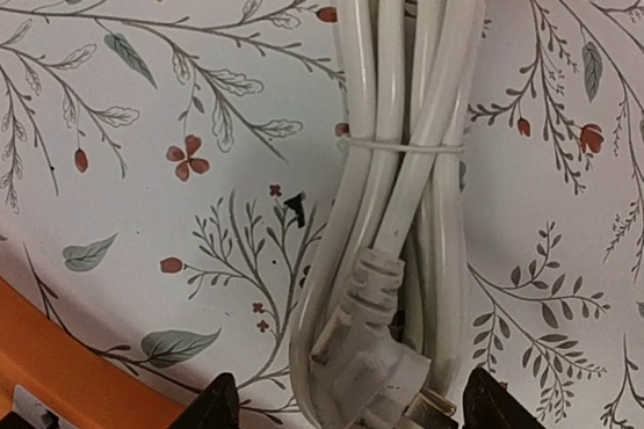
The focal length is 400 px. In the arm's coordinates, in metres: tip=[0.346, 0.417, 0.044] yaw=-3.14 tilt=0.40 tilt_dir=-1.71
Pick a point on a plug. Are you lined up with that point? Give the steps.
Plug: pixel (374, 399)
Going straight down, the gripper lands at: (350, 391)
Offset right in the image ≈ 0.004 m
Offset up in the image ≈ 0.005 m (measured parallel to the ground, though from here the point appears below the landing spot)
Image right, in the arm's axes = (cos(yaw), sin(yaw)) = (cos(-3.14), sin(-3.14)) = (-1.000, -0.002)
Image up, in the arm's axes = (-sin(yaw), cos(yaw)) = (0.002, -1.000)
Move = offset right · image right + offset up · image up = 0.004 · (-1.000, -0.002) + 0.005 · (0.002, -1.000) = (-0.004, -0.005) m
Target = tip + move = (0.346, 0.417) + (-0.004, -0.005) = (0.342, 0.412) m
Length of the move = √((-0.004)² + (-0.005)²) = 0.006 m
Lined up (within 0.02 m)? 0.006 < 0.02, so yes
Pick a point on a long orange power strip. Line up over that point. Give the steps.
Long orange power strip: pixel (21, 349)
Going straight down, the gripper lands at: (350, 391)
Offset right in the image ≈ -0.111 m
Offset up in the image ≈ 0.000 m
Image right, in the arm's axes = (cos(yaw), sin(yaw)) = (cos(-3.14), sin(-3.14)) = (-1.000, -0.002)
Image up, in the arm's axes = (-sin(yaw), cos(yaw)) = (0.002, -1.000)
Move = offset right · image right + offset up · image up = -0.111 · (-1.000, -0.002) + 0.000 · (0.002, -1.000) = (0.111, 0.000) m
Target = tip + move = (0.346, 0.417) + (0.111, 0.000) = (0.457, 0.417) m
Length of the move = √(0.111² + 0.000²) = 0.111 m
Lined up to begin with (within 0.02 m)? 0.111 ≥ 0.02, so no
